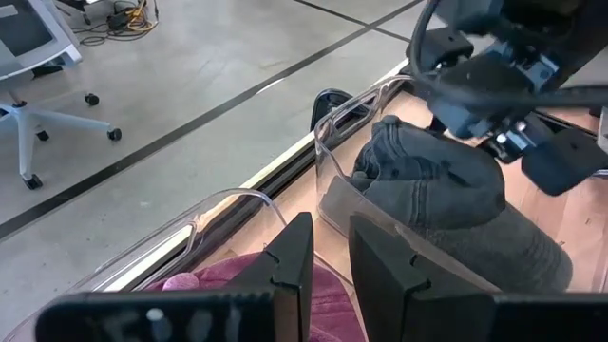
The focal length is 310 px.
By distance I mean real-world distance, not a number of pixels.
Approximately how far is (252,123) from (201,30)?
129.6cm

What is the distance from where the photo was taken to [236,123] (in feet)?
5.66

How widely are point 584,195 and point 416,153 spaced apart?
29.1cm

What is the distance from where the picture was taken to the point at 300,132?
1.69 m

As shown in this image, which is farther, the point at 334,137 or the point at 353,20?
the point at 353,20

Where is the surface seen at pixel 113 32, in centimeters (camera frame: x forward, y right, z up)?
(238.8, -151.6, 110.7)

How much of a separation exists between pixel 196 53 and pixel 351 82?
1.15 meters

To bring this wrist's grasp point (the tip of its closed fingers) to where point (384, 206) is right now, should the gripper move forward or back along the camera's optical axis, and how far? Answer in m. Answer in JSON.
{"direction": "forward", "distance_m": 0.157}

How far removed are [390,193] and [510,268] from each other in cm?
11.1

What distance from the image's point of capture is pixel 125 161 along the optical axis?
148.1 cm

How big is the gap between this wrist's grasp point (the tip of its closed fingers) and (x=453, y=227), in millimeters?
184

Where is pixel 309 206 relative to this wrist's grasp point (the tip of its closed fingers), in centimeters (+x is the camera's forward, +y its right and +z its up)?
(23.8, -0.7, -1.8)

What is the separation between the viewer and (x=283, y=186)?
0.36 m

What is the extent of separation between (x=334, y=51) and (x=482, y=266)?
92.28 inches

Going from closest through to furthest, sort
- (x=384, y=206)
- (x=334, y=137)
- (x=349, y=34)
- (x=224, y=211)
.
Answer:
1. (x=384, y=206)
2. (x=224, y=211)
3. (x=334, y=137)
4. (x=349, y=34)

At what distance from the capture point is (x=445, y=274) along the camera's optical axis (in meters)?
0.07

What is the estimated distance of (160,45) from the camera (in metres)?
2.30

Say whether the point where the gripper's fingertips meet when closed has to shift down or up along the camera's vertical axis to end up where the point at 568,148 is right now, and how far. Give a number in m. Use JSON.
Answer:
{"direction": "up", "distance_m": 0.039}

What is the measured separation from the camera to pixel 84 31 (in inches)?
93.25

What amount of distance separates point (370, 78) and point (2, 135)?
6.936 ft

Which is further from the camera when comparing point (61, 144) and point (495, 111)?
point (61, 144)

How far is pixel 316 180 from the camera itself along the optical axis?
36.7cm

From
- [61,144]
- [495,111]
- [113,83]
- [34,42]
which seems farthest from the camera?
[113,83]

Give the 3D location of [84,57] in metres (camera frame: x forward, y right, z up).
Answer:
(2.125, -1.555, 0.812)

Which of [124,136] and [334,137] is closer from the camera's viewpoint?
[334,137]

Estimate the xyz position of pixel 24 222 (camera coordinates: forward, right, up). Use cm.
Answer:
(122.7, -113.9, -19.8)

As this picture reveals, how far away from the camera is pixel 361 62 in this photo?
227.0 centimetres
